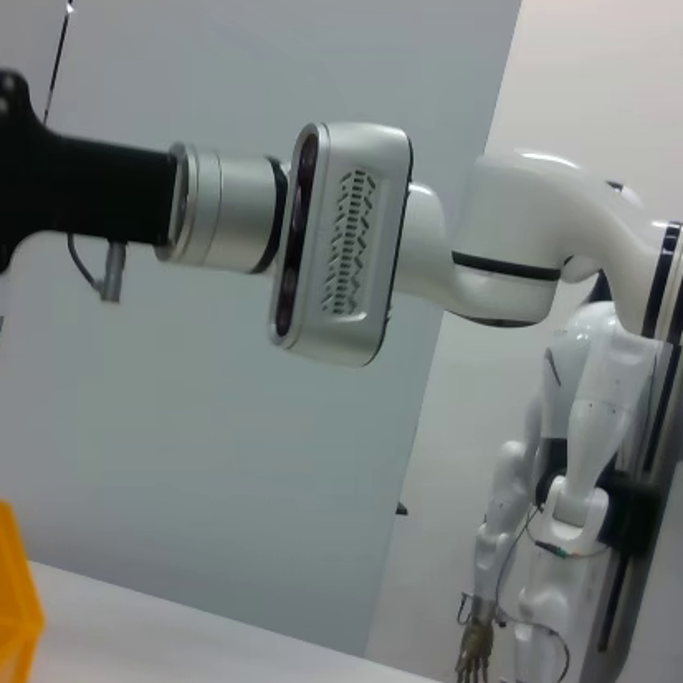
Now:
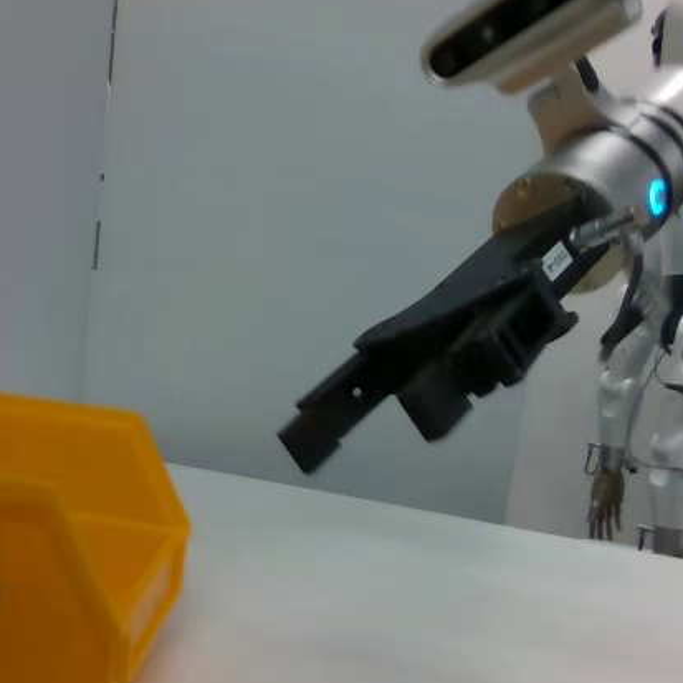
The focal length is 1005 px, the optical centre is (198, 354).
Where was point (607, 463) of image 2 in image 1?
[478, 615]
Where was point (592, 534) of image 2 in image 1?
out of view
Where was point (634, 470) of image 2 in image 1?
[503, 624]
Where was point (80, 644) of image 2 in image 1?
out of view
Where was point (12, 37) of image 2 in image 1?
out of view
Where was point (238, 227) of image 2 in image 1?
[138, 337]
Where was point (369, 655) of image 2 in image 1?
out of view
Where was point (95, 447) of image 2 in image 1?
out of view
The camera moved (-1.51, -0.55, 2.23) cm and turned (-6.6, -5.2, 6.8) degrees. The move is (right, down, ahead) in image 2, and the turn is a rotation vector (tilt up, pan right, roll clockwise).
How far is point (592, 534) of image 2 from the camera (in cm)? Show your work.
Same point in image 1: out of view, so can't triangulate
Depth by eye ≈ 233.8 cm
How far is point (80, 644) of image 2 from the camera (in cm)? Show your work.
Same point in image 1: out of view, so can't triangulate
Depth by eye ≈ 42.7 cm
